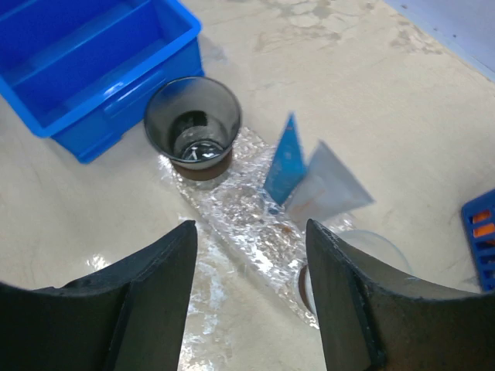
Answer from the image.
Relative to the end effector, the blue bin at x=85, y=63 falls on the left.
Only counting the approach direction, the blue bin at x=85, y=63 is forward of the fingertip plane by 10 inches.
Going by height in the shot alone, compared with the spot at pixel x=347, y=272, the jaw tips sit higher.
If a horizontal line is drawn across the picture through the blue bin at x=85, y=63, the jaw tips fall below it.
